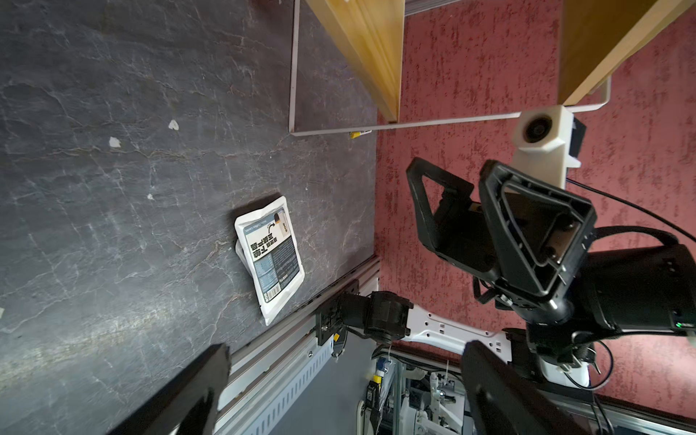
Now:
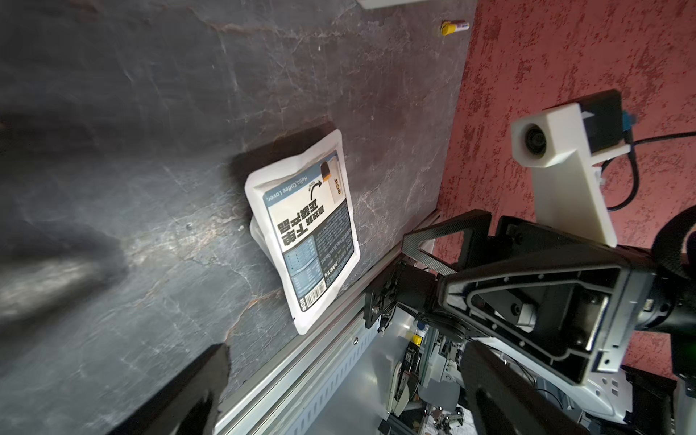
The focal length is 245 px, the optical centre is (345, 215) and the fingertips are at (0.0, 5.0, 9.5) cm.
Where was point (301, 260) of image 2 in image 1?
[264, 267]
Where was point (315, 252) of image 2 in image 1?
[272, 264]
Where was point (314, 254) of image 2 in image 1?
[272, 266]
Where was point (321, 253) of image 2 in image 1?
[276, 266]
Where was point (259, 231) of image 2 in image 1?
[240, 249]
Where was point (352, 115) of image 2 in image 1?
[292, 188]
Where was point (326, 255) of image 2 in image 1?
[280, 267]
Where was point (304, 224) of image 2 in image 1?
[265, 246]
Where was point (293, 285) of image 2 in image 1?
[260, 283]
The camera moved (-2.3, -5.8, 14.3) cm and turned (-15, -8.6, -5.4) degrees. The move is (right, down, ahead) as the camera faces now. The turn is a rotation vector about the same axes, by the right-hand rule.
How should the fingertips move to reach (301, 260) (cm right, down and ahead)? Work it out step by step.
Same point in image 1: (264, 267)
Lens distortion: small
Without the rotation = (264, 267) rotated by (15, 8.6, 5.4) degrees = (303, 196)
Parallax in y = 196 - 260 = -64 px
Pixels from centre = 196 - 215 = -19 px
Depth = (focal length * move down - pixels from centre * move ahead) / parallax = (245 * (-5.8) - (-19) * 14.3) / (-64) = (-1421 - (-271.7)) / (-64) = -1149.3 / (-64) = 18.0 cm
Right of the camera: about -3.2 cm
Down from the camera: about 3.1 cm
Offset = (right, down, depth) - fingertips = (-3.2, 3.1, 18.0) - (0.0, 5.0, 9.5) = (-3.2, -1.9, 8.5) cm
Would the fingertips close on that exact spot? no
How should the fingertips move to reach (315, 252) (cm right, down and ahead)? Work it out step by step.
Same point in image 1: (272, 264)
Lens distortion: small
Without the rotation = (272, 264) rotated by (15, 8.6, 5.4) degrees = (310, 194)
Parallax in y = 194 - 252 = -58 px
Pixels from centre = 194 - 215 = -21 px
Depth = (focal length * move down - pixels from centre * move ahead) / parallax = (245 * (-5.8) - (-21) * 14.3) / (-58) = (-1421 - (-300.3)) / (-58) = -1120.7 / (-58) = 19.3 cm
Right of the camera: about -2.4 cm
Down from the camera: about 2.7 cm
Offset = (right, down, depth) - fingertips = (-2.4, 2.7, 19.3) - (0.0, 5.0, 9.5) = (-2.4, -2.3, 9.8) cm
Would the fingertips close on that exact spot? no
